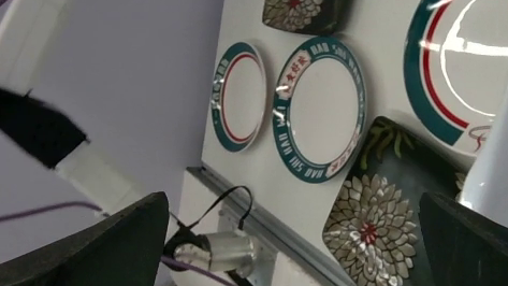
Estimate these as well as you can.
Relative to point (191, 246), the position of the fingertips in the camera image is higher.
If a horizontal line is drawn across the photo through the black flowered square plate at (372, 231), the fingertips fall above it.
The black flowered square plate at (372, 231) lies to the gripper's right.
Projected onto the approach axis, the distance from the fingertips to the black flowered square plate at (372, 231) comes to 16.9 cm.
